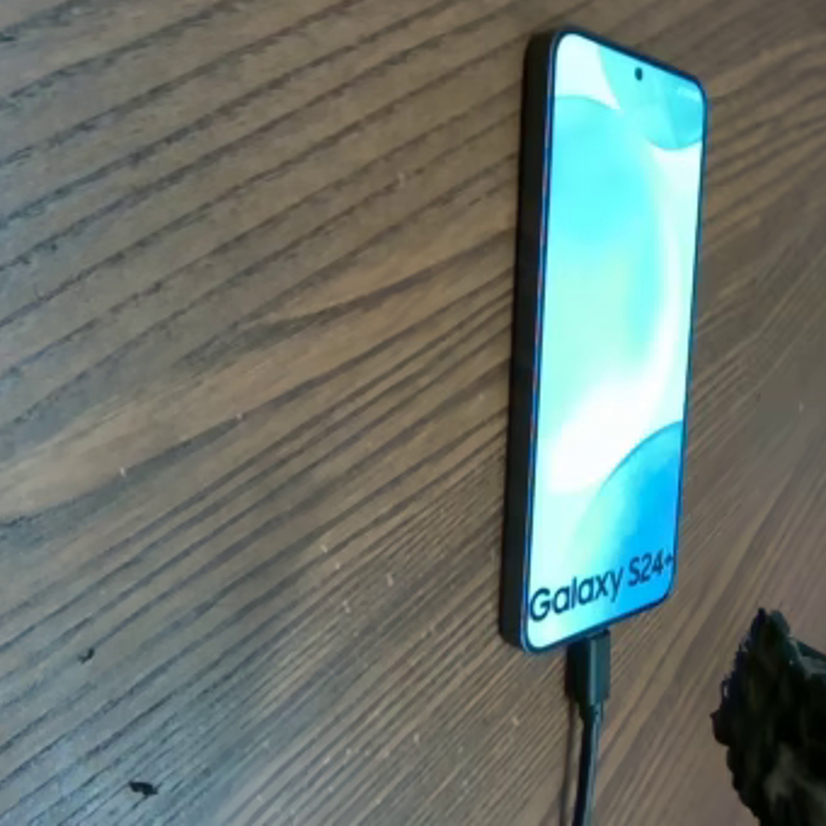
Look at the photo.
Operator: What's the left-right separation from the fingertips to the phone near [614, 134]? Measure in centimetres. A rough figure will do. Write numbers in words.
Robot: six centimetres right
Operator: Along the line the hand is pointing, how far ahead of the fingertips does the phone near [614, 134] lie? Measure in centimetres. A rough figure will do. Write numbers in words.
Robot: fourteen centimetres
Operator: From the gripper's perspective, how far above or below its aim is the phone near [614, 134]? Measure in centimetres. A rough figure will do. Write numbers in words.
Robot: four centimetres up
